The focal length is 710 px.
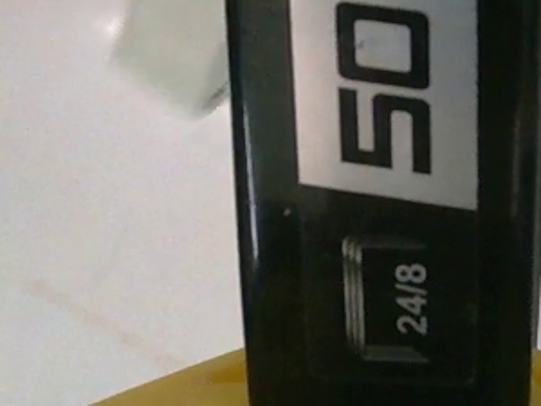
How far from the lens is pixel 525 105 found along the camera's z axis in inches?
1.84

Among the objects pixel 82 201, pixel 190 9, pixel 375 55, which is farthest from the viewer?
pixel 82 201

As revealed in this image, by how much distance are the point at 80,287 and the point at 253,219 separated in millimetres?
195

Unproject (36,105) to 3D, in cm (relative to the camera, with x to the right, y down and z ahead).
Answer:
(-6.8, -2.9, 21.9)

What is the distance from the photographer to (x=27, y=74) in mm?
216

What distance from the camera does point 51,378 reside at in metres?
0.262

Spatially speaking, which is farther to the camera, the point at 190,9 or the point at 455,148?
the point at 190,9

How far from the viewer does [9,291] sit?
0.253 metres

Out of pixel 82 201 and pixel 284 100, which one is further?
pixel 82 201

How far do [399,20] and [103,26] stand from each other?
0.166 meters

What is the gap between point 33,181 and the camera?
23.1 centimetres

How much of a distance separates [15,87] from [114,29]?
0.040m

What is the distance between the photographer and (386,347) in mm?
56

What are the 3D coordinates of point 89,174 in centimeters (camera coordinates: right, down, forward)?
(-5.3, -0.9, 22.2)

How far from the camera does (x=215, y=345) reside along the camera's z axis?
9.04 inches

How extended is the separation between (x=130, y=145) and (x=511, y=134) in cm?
17.4

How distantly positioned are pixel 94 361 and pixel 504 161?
22.2 cm

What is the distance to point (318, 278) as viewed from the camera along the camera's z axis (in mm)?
56

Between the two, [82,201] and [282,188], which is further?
[82,201]

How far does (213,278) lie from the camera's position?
0.722 feet

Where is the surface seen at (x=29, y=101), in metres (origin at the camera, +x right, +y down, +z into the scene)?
(-0.070, -0.030, 0.219)

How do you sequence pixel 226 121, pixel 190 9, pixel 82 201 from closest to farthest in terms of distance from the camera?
pixel 190 9, pixel 226 121, pixel 82 201
